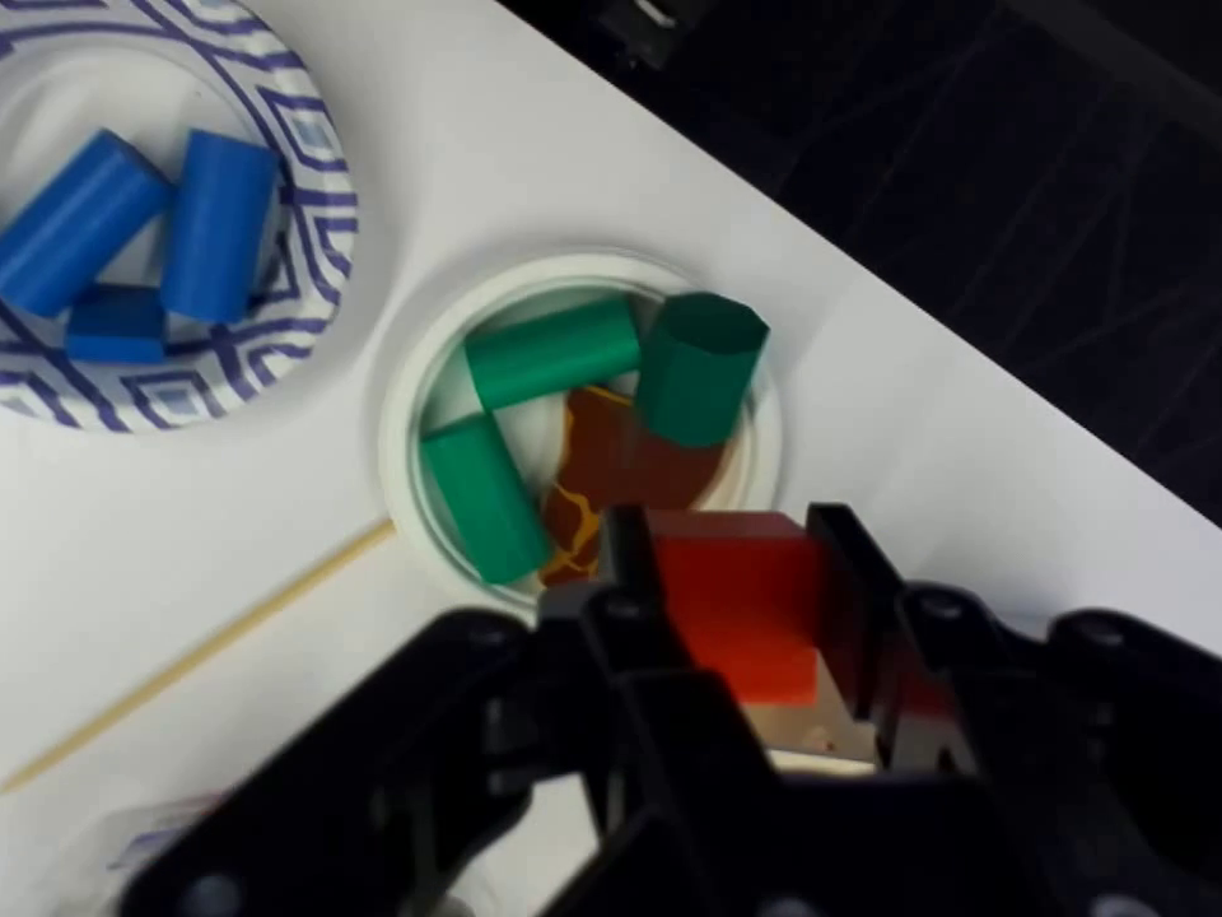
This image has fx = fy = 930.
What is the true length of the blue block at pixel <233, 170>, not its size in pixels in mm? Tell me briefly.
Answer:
Around 62 millimetres long.
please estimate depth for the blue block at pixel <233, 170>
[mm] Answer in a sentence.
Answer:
It's 315 millimetres away.
